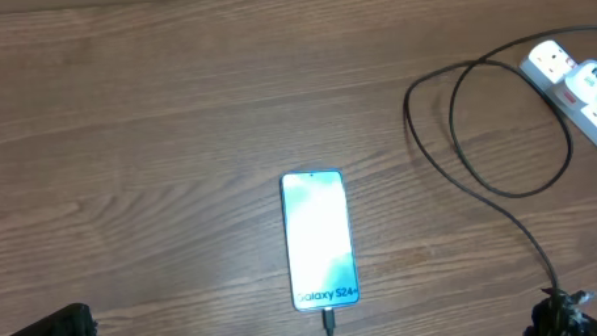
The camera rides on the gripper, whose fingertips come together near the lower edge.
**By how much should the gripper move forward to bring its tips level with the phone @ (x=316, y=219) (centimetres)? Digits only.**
35.6

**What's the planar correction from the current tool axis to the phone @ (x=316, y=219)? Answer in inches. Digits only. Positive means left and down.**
-0.7, 7.6

